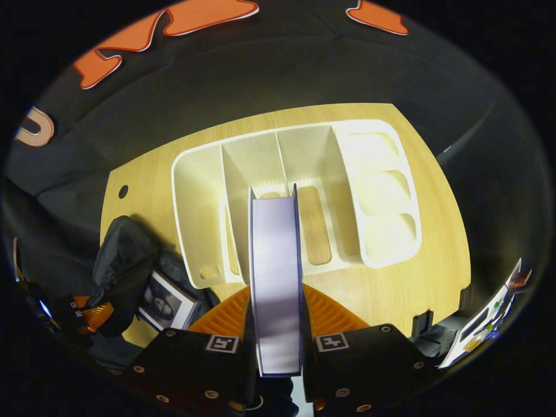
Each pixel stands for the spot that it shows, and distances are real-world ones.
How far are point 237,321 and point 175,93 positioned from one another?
18.12 inches

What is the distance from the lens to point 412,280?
0.289 m

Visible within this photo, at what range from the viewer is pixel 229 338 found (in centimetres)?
6.3

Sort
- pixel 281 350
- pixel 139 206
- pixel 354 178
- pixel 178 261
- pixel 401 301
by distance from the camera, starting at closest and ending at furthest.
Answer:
1. pixel 281 350
2. pixel 354 178
3. pixel 401 301
4. pixel 178 261
5. pixel 139 206

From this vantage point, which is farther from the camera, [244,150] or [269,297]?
[244,150]

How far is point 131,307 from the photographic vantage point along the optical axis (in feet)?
0.930

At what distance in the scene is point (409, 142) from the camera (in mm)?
408

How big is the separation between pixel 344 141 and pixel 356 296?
312 mm

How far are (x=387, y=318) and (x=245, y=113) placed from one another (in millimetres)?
673

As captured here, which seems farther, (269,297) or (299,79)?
(299,79)

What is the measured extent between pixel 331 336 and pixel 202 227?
0.306 meters

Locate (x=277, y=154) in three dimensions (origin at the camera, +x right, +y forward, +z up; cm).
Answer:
(0.0, 29.0, 9.9)

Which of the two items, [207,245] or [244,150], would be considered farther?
[207,245]

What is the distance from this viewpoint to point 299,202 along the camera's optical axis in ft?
1.259

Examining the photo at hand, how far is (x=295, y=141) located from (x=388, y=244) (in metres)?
0.212

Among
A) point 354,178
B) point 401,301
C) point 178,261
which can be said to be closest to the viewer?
point 354,178

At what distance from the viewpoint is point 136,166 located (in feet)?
1.667

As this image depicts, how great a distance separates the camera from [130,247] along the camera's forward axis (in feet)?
1.106

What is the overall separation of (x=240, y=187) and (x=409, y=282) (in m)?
0.401

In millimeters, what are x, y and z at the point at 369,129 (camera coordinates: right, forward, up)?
(134, 226, 132)

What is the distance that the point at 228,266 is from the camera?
1.172 feet

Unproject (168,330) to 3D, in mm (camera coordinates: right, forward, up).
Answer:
(-53, 59, -67)

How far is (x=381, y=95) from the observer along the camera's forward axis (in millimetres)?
394
